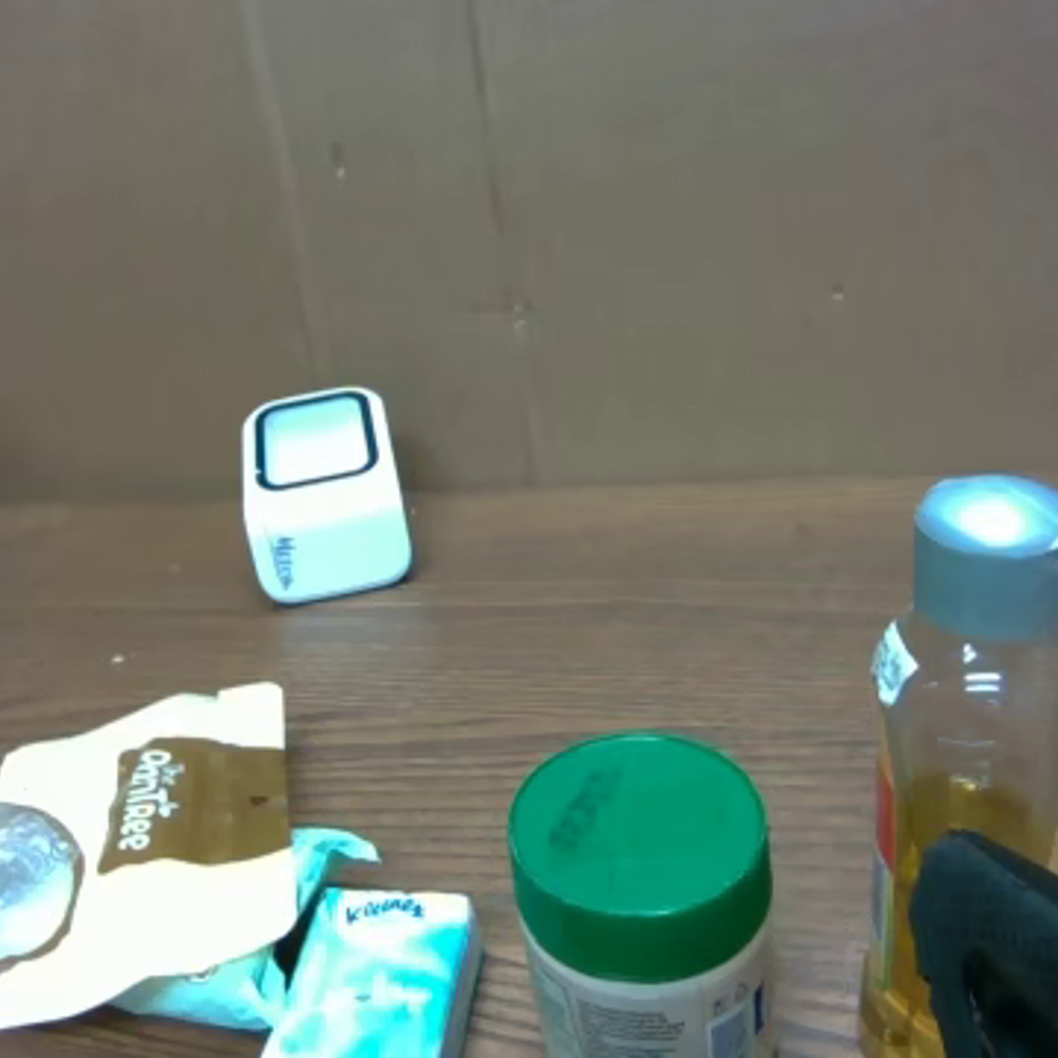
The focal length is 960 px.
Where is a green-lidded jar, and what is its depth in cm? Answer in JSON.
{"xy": [639, 897], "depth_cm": 22.0}
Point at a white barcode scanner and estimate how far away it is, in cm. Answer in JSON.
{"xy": [324, 495], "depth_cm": 54.1}
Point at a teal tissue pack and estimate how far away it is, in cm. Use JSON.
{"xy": [377, 977], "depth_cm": 28.0}
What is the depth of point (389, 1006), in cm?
27.1
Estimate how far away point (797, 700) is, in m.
0.407
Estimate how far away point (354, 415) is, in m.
0.587
